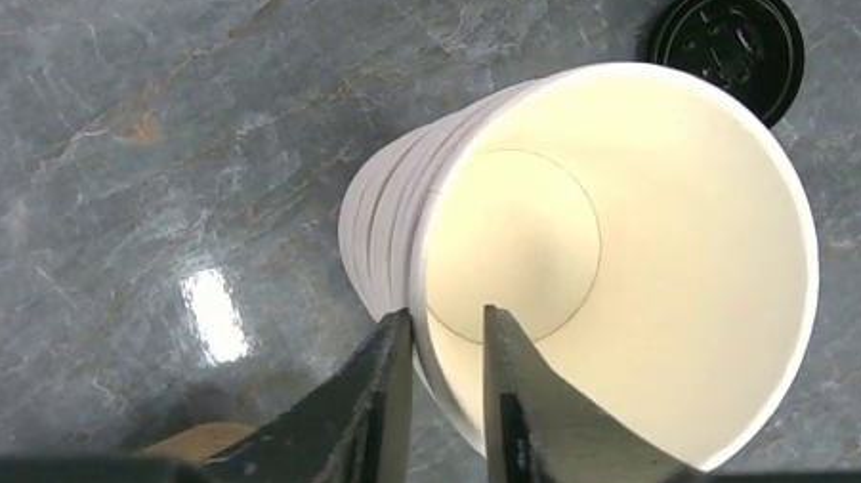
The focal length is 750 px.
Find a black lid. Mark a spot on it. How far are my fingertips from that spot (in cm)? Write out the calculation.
Where the fingertips would meet: pixel (445, 326), depth ≈ 14.9 cm
Black lid: pixel (734, 35), depth ≈ 43.6 cm
Forward = object depth − fingertip depth = 43.6 − 14.9 = 28.7 cm
Right of the fingertips ≈ 16.5 cm
Down from the fingertips ≈ -13.4 cm
Total distance = √(forward² + right² + down²) = √(28.7² + 16.5² + (-13.4)²) = 35.7 cm
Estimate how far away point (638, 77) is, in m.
0.148
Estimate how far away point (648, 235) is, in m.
0.210
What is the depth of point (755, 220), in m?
0.171
